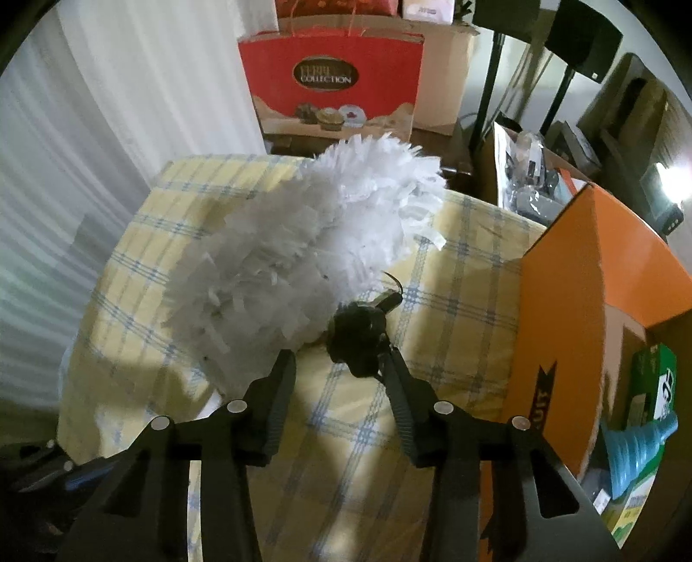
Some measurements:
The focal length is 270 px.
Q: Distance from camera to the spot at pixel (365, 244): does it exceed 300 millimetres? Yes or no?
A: No
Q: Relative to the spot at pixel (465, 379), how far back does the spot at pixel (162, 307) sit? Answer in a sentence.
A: The gap is 28 millimetres.
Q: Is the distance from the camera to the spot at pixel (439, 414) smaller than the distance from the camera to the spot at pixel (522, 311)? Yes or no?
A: Yes
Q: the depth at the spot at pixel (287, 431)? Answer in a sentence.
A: The spot at pixel (287, 431) sits about 140 millimetres away.
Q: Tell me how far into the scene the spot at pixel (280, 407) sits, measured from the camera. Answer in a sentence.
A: The camera is 85 millimetres from the spot at pixel (280, 407).
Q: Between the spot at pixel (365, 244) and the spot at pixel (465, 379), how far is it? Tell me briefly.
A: Approximately 104 millimetres.
